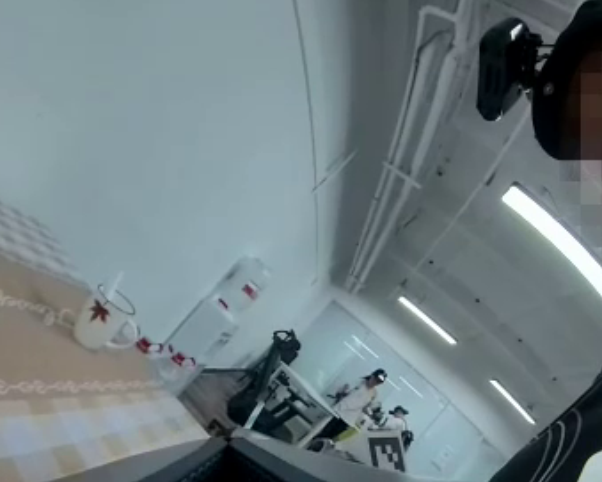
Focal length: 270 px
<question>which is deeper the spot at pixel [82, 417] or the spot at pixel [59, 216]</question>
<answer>spot at pixel [59, 216]</answer>
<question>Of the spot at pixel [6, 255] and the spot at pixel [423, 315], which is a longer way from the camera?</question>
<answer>spot at pixel [423, 315]</answer>
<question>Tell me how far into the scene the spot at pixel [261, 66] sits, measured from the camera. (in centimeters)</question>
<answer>103.0</answer>
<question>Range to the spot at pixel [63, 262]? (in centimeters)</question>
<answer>46.3</answer>
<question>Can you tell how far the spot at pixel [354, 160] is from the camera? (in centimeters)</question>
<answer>226.1</answer>
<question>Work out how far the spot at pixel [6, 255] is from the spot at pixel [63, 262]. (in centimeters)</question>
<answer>18.8</answer>
